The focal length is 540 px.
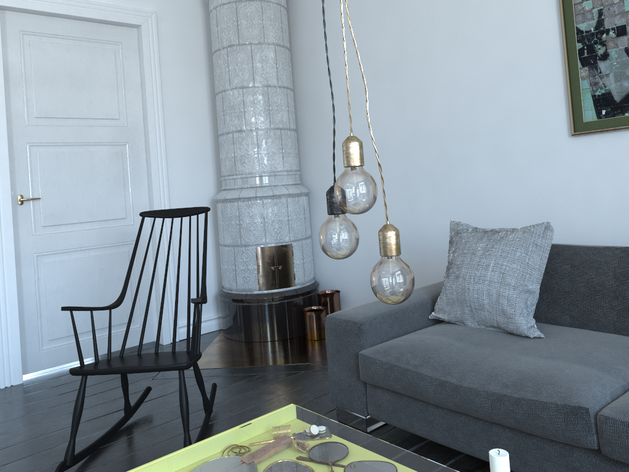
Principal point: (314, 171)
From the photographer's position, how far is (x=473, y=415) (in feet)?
6.08

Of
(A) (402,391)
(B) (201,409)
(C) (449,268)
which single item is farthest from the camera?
(B) (201,409)

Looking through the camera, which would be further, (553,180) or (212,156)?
(212,156)

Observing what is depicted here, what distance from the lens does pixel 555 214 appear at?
2800mm

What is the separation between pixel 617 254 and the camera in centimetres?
225

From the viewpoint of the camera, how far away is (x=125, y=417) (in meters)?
2.57

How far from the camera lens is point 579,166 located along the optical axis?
270 centimetres

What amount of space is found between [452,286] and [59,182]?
8.68 feet

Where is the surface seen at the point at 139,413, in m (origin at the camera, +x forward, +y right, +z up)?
(2.71, -0.87, -1.21)

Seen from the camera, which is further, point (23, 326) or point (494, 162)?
point (23, 326)

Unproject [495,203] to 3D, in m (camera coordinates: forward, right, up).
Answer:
(3.06, 1.02, -0.18)

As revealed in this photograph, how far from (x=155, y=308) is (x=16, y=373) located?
97 cm

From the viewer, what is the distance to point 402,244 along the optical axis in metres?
3.58

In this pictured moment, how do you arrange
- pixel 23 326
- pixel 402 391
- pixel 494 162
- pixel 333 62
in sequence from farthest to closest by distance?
pixel 333 62 → pixel 23 326 → pixel 494 162 → pixel 402 391

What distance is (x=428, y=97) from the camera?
338 centimetres

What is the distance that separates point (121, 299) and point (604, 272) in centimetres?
219

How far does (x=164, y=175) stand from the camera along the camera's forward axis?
13.2ft

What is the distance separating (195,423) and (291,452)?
848 centimetres

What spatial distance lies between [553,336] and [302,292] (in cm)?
203

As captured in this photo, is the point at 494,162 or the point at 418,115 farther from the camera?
the point at 418,115

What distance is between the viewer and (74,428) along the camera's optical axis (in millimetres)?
2180

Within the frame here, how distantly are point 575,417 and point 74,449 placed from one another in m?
1.86

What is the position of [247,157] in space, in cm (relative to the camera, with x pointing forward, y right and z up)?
(392, -49, 10)
